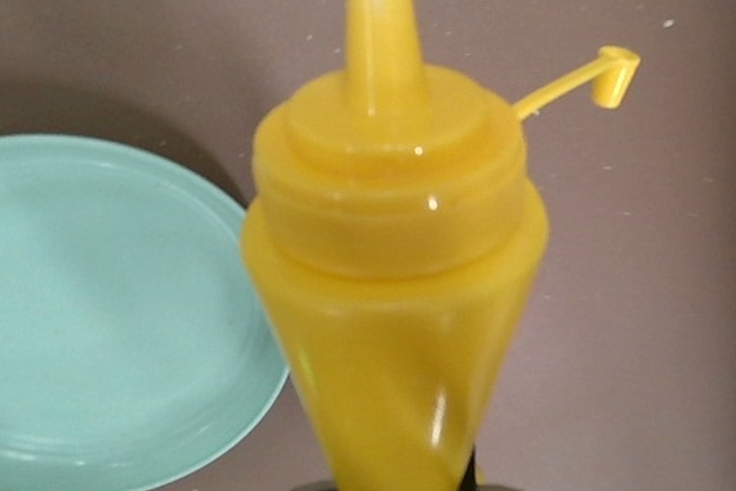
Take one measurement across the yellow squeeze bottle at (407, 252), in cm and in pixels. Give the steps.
Real span ~ 4.6 cm
Edges: (257, 197), (524, 296)
Apparent span = sqrt((524 - 257)**2 + (296 - 197)**2) = 285 px
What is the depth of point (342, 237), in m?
0.092
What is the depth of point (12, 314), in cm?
30.0
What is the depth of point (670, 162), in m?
0.394
